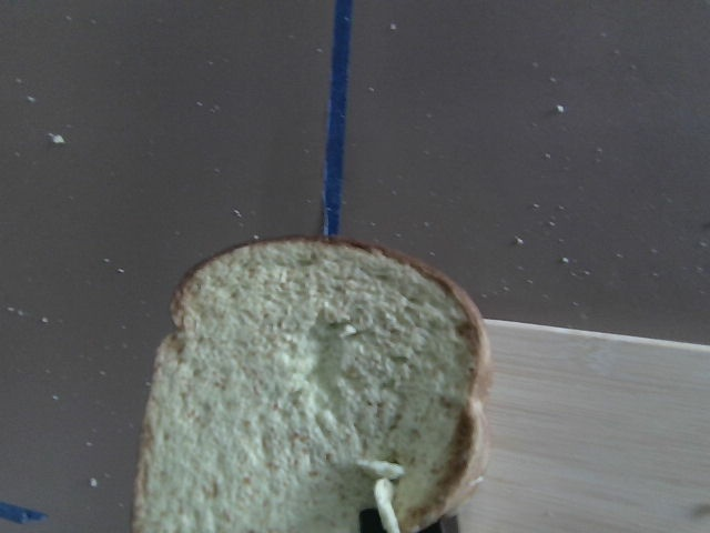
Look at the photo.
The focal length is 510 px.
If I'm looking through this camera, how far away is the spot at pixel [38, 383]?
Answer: It's 32.7 cm away.
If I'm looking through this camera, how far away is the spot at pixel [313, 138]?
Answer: It's 27.4 cm away.
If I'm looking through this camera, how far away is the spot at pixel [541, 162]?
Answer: It's 23.9 cm away.
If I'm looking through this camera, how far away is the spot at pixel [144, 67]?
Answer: It's 30.9 cm away.
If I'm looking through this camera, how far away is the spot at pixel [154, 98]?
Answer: It's 30.6 cm away.
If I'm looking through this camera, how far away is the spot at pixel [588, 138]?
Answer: It's 23.3 cm away.
